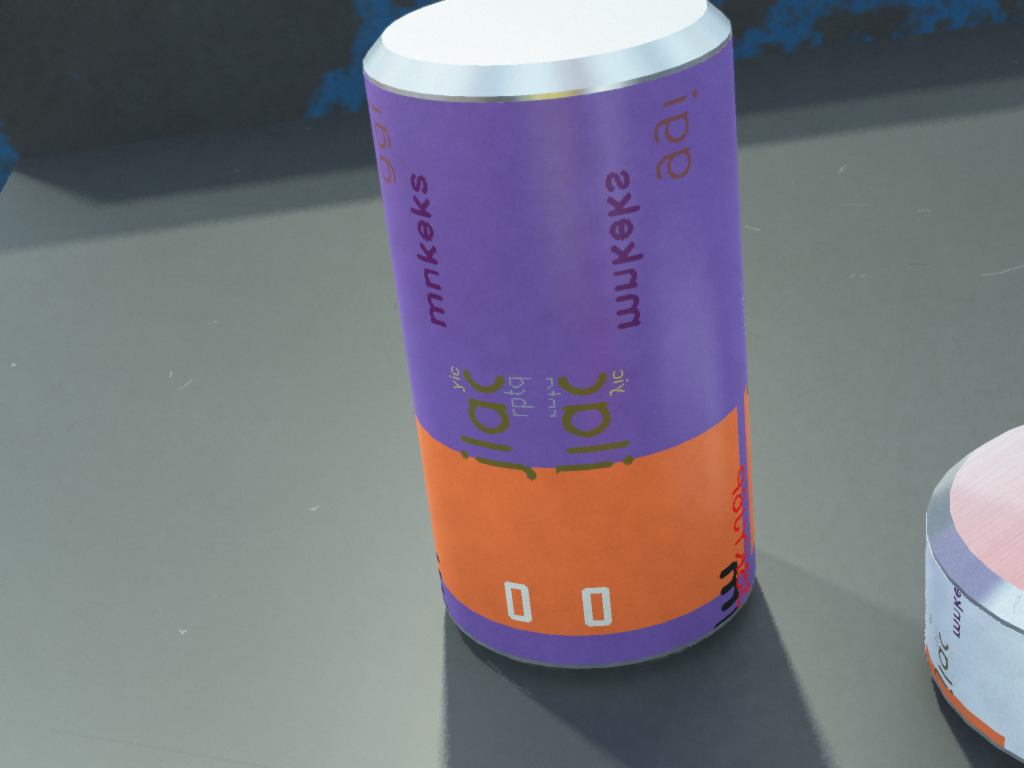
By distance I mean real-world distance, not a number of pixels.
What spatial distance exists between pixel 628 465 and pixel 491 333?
3.5 centimetres

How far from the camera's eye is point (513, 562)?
0.299 m

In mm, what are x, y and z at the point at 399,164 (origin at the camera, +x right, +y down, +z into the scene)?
(-19, -38, 274)

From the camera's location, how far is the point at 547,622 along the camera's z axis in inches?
11.89

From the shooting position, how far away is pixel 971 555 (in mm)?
272

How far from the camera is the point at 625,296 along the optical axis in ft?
0.891

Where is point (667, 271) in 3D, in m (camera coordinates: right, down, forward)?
(0.027, -0.019, 0.273)

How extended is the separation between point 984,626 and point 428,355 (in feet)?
0.354

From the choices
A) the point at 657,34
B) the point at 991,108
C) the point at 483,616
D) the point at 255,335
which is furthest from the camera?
the point at 991,108

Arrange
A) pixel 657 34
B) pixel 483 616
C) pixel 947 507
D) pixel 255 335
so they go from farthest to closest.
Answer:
1. pixel 255 335
2. pixel 483 616
3. pixel 947 507
4. pixel 657 34

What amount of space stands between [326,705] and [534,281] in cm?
9.9

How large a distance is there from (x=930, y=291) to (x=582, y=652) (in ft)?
0.649

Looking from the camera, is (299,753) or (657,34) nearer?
(657,34)

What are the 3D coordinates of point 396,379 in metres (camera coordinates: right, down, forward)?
(-0.032, -0.001, 0.437)

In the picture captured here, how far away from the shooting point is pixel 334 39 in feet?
2.164

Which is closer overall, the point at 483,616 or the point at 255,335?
the point at 483,616

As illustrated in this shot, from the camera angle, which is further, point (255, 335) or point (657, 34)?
point (255, 335)

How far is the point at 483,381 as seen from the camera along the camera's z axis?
0.926 feet

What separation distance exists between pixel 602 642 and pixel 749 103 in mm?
369

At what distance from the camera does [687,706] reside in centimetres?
29.8

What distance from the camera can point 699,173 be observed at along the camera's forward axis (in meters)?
0.271

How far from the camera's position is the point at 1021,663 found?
26.1 centimetres

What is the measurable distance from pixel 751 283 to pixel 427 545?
15.8 centimetres
